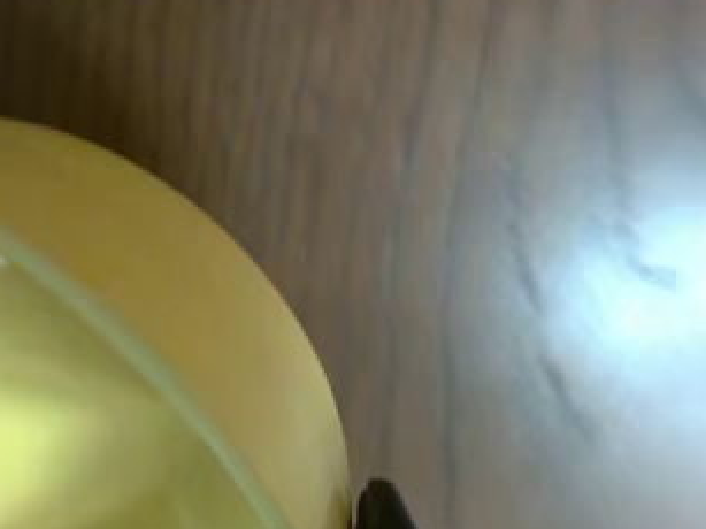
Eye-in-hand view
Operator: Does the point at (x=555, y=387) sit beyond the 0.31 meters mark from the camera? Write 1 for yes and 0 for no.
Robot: 0
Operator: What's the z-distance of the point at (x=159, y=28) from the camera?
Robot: About 0.122 meters.
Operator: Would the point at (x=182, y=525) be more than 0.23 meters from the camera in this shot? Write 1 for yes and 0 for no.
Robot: 0
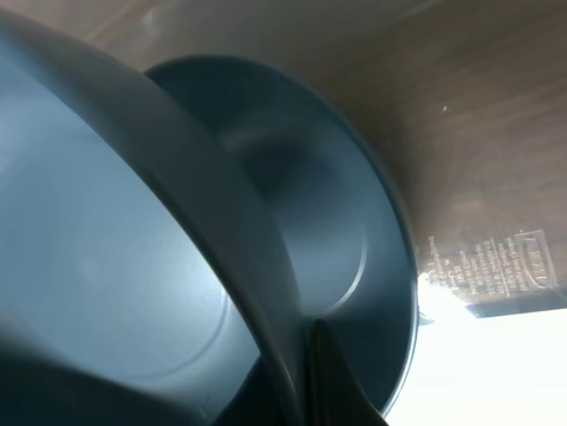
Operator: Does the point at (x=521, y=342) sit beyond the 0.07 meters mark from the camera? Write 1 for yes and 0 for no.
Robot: 1
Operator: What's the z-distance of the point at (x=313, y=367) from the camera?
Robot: About 0.069 meters.
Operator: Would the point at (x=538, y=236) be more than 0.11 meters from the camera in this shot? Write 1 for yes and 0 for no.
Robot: 1
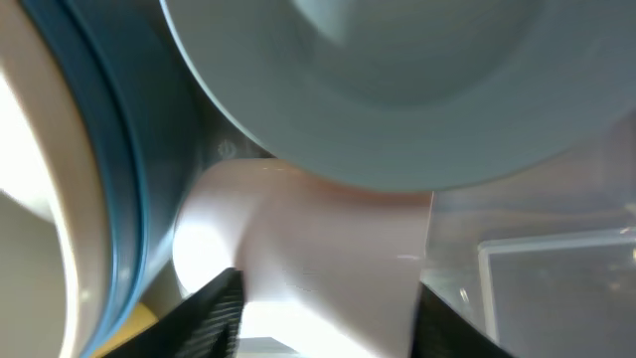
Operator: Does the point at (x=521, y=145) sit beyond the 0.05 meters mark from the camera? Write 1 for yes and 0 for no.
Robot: 1
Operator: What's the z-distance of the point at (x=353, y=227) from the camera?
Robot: About 0.091 meters.
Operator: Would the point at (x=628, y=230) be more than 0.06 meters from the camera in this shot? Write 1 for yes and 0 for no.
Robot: 1
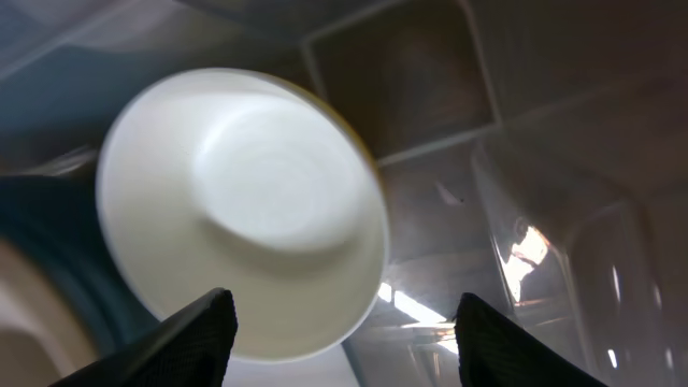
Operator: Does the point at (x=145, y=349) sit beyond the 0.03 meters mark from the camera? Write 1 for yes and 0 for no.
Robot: 1
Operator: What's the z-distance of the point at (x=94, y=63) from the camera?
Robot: About 0.200 meters.
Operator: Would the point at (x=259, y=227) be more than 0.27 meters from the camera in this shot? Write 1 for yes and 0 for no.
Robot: 0
